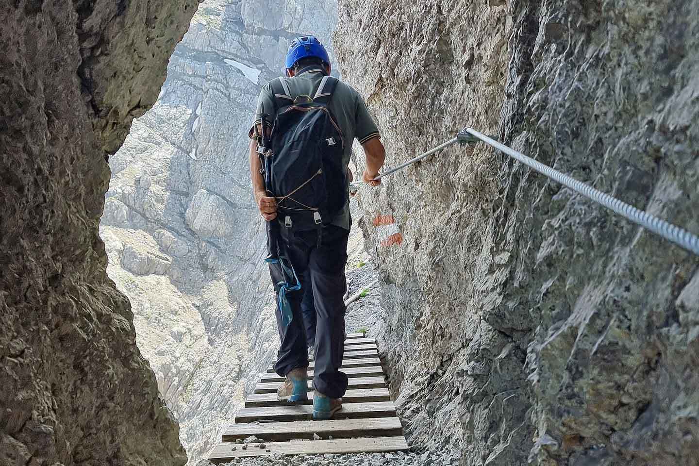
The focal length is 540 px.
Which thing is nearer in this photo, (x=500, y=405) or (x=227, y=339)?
(x=500, y=405)

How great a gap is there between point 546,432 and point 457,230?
1765mm

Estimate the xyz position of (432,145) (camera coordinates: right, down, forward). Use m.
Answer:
(0.52, -0.55, 3.39)

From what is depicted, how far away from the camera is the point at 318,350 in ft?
10.3

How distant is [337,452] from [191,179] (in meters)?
49.2

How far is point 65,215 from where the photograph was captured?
179 centimetres

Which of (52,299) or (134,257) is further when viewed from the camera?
(134,257)

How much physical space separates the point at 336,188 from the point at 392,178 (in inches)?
77.2

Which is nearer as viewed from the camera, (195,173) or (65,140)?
(65,140)

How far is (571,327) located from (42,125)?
1623 millimetres

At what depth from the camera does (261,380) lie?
424 centimetres

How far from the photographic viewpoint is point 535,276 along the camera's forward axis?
151 centimetres

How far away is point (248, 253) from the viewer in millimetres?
45438

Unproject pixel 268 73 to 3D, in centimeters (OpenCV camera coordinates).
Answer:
(-871, -1714, 5766)

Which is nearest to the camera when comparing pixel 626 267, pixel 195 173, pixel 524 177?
pixel 626 267

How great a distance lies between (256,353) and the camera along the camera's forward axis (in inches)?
1153

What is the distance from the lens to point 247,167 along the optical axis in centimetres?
5050

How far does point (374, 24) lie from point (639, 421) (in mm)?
4422

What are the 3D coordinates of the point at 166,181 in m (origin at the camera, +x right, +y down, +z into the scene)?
(-16.34, -4.61, 47.97)

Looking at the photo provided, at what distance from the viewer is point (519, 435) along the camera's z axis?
1.55 metres

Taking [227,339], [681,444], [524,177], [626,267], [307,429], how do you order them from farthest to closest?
[227,339]
[307,429]
[524,177]
[626,267]
[681,444]

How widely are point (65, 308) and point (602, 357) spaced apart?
1527 mm

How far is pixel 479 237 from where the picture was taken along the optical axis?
2613 mm
